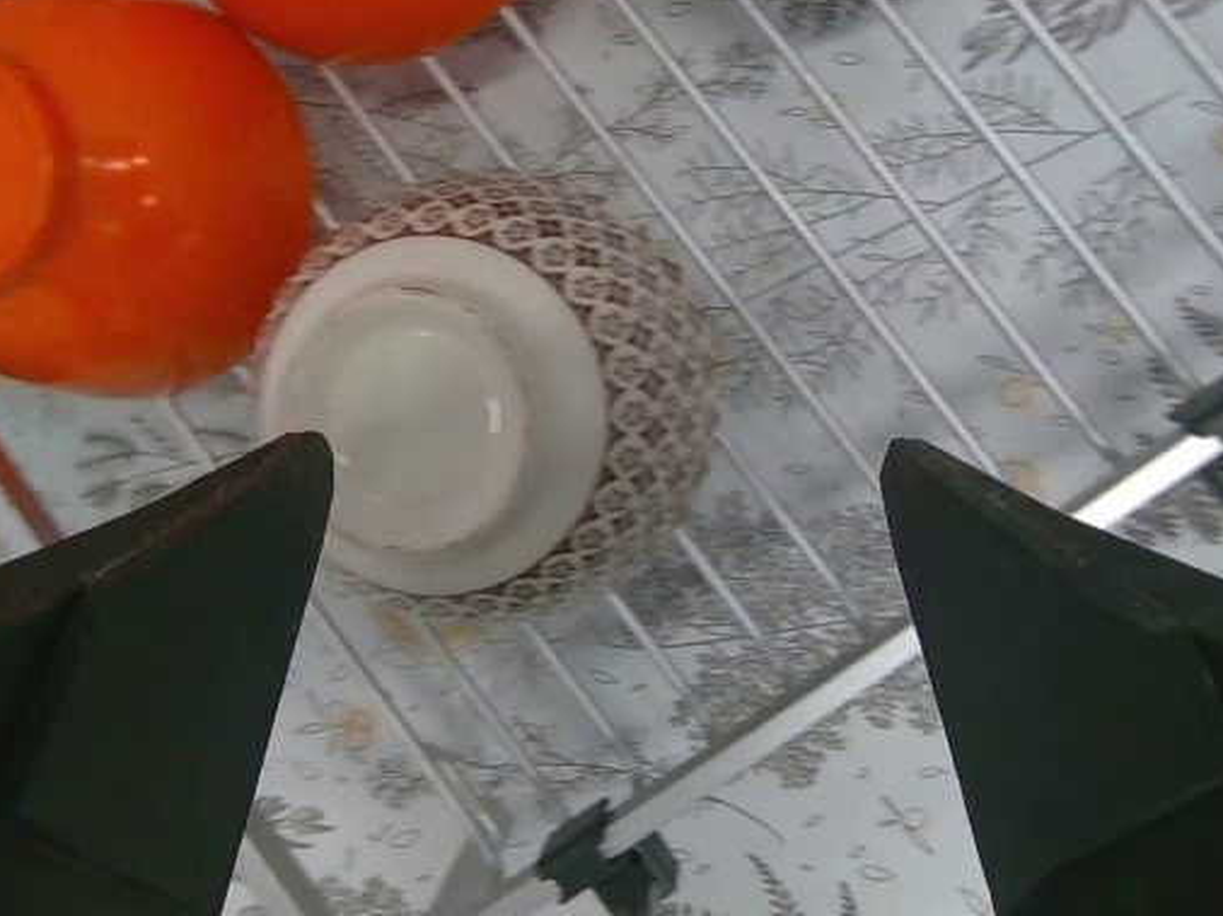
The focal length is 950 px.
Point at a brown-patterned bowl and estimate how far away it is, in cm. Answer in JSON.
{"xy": [496, 349], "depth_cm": 17.2}
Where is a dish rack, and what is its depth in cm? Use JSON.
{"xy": [610, 832], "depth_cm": 22.0}
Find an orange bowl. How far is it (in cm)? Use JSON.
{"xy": [88, 165], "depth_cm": 20.0}
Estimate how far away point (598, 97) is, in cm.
28.1
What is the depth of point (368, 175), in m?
0.294
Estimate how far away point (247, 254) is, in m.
0.215
